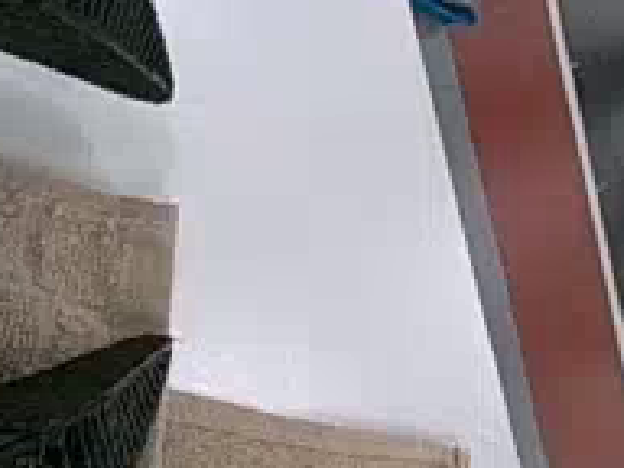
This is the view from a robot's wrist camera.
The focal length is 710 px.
i need the depth for the towel at (14, 261)
In inches, please. Roughly is fine. Format: JSON
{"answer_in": 7}
Checking: how far is the spot at pixel (495, 349) from my camera right now in inches? Roughly is fine. Format: JSON
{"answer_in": 80}
Of the spot at pixel (349, 414) and the spot at pixel (622, 34), which one is farther from the camera? Format: JSON
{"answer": "spot at pixel (622, 34)"}
how much deeper in the frame is the spot at pixel (550, 466) than the spot at pixel (238, 258)
In inches, please. Roughly is fine. Format: JSON
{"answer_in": 77}
Estimate how far the spot at pixel (268, 108) lies from the towel at (14, 261) in the physical scene. In inches, please. Roughly is fine. Format: JSON
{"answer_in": 4}
Estimate how far the spot at pixel (495, 349) lies from the spot at pixel (349, 414) in the physical scene. In inches, please. Roughly is fine. Format: JSON
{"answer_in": 73}
What distance is the spot at pixel (268, 108) from the camera at in inches? Roughly is fine. Format: JSON
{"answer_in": 10}
